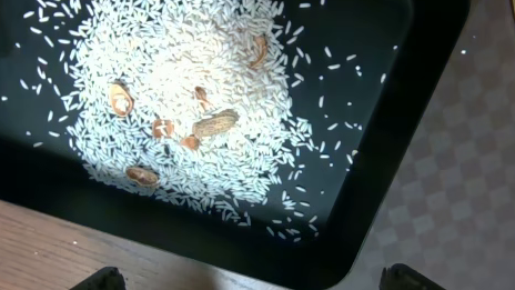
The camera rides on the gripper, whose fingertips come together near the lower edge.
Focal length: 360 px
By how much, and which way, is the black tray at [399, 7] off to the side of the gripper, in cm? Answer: 8.4 centimeters to the right.
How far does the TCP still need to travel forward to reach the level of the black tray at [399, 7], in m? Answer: 0.146 meters.
